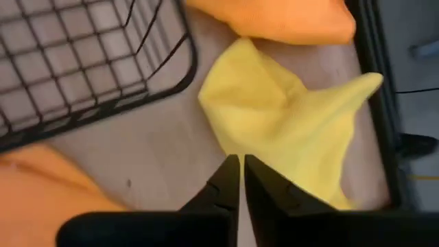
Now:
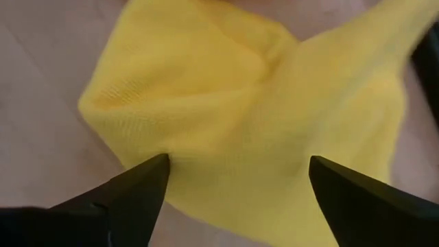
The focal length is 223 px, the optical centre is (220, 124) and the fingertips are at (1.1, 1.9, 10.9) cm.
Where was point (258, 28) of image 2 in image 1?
[286, 77]
